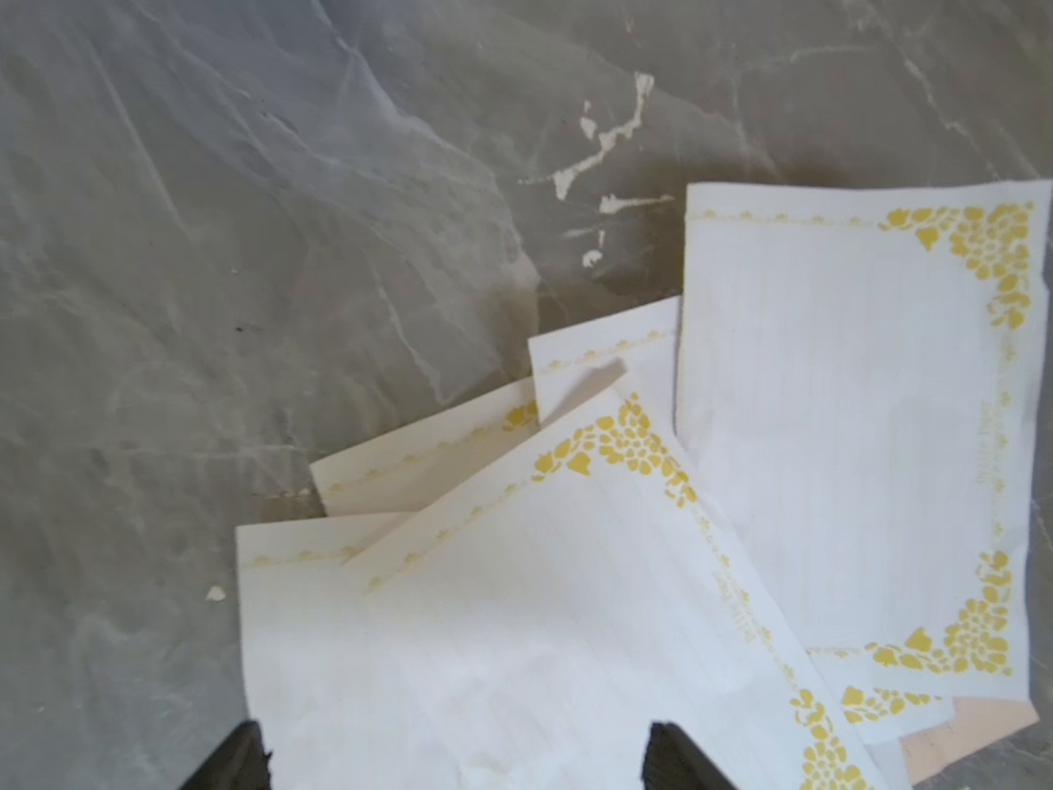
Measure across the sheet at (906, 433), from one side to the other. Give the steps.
True size ≈ 10.6 cm
Opposite edges: (677, 423), (1033, 440)
Size in the image = √((1033 − 677)² + (440 − 423)²) = 356 px
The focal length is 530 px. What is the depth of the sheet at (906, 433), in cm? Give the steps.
Distance from the camera = focal length × true size / size in the image = 530 × 10.6 / 356 = 15.8 cm
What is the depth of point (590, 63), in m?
0.190
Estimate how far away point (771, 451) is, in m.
0.167
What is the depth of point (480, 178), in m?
0.178
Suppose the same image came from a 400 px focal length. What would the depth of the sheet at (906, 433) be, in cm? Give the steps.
Distance from the camera = focal length × true size / size in the image = 400 × 10.6 / 356 = 11.9 cm
